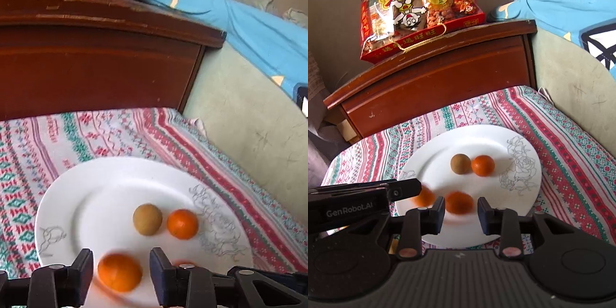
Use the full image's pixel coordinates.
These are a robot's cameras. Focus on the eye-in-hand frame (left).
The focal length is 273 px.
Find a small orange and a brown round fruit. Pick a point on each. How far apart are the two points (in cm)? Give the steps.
Small orange: at (183, 224), depth ≈ 23.8 cm
Brown round fruit: at (147, 219), depth ≈ 23.4 cm
Offset across the image ≈ 3.3 cm
Depth offset = 23.8 - 23.4 = 0.4 cm
Distance = √(offset across the image² + depth offset²) = √(3.3² + 0.4²) = 3.3 cm
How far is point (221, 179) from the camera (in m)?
0.340
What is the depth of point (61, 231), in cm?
21.7
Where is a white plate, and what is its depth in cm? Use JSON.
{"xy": [57, 214], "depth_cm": 22.7}
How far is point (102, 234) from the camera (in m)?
0.233
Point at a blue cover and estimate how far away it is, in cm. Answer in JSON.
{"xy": [305, 83], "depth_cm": 26.8}
